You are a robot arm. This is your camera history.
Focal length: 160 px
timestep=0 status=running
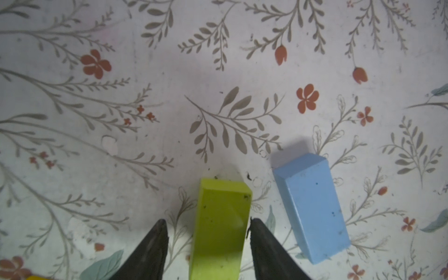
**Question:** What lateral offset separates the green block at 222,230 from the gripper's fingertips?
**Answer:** Right by 0.3 inches

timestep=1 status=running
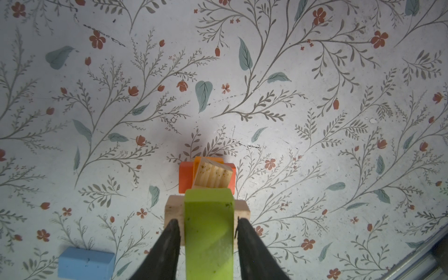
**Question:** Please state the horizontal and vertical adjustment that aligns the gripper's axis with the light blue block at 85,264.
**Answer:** Left by 6.0 inches and down by 5.1 inches

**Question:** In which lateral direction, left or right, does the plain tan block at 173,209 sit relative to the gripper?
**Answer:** Left

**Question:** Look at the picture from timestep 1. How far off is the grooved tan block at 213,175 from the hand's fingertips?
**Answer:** 1.8 inches

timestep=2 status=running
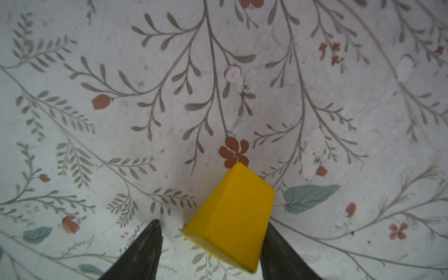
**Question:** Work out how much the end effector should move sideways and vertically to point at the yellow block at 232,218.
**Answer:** Right by 0.4 inches and up by 0.8 inches

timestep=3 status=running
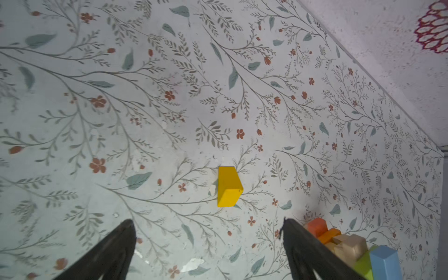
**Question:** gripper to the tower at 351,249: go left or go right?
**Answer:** Right

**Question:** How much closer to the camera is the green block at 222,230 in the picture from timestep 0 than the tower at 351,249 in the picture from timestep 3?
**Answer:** 4.7 inches

